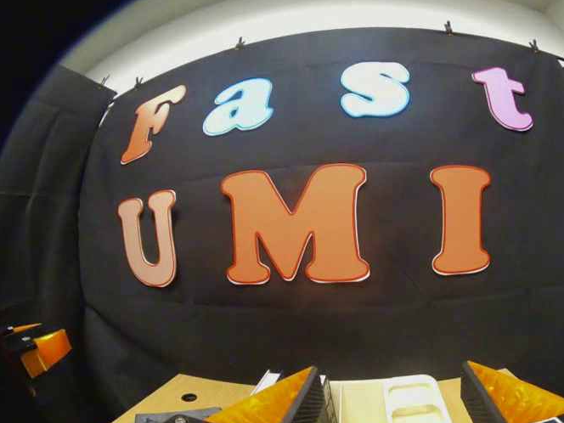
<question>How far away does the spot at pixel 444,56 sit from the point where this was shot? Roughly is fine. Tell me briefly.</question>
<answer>About 669mm.</answer>
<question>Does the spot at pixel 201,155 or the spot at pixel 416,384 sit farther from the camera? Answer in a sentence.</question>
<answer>It's the spot at pixel 201,155.</answer>
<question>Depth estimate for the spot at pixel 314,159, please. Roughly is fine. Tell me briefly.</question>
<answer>Estimated at 708mm.</answer>
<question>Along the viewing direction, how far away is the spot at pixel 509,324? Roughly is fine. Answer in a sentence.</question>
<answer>It's roughly 474mm from the lens.</answer>
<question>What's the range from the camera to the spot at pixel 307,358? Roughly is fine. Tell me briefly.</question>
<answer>Roughly 656mm.</answer>
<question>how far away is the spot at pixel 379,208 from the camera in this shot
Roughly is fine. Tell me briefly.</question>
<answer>Around 616mm.</answer>
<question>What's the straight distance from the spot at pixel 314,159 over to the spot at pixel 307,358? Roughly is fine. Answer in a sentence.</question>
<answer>The distance is about 616mm.</answer>
